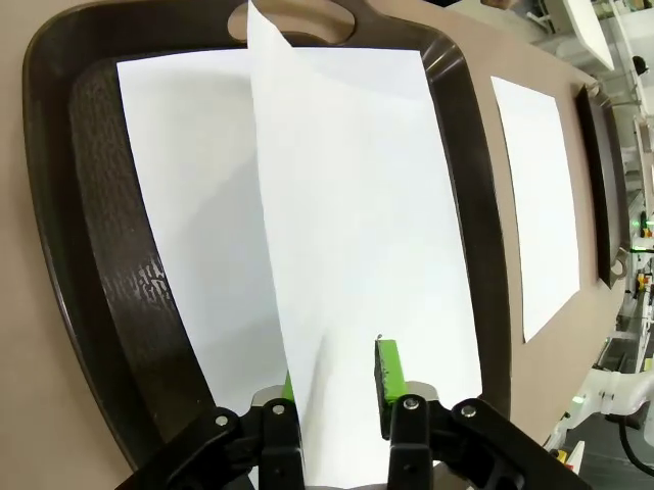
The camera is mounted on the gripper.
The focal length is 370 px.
What's nearer the camera in this picture, the bottom sheet seen at (x=175, y=153) or point (x=478, y=317)?
the bottom sheet seen at (x=175, y=153)
What's nearer the camera in this picture, point (x=49, y=366) or point (x=270, y=314)?
point (x=49, y=366)
What's nearer the camera in this picture, point (x=463, y=21) or point (x=149, y=237)?
point (x=149, y=237)
What's nearer the camera in this picture, point (x=298, y=43) or point (x=140, y=264)?
point (x=140, y=264)
So how far is the bottom sheet seen at (x=175, y=153) from point (x=149, y=237)? Give it in inches.
1.6 inches
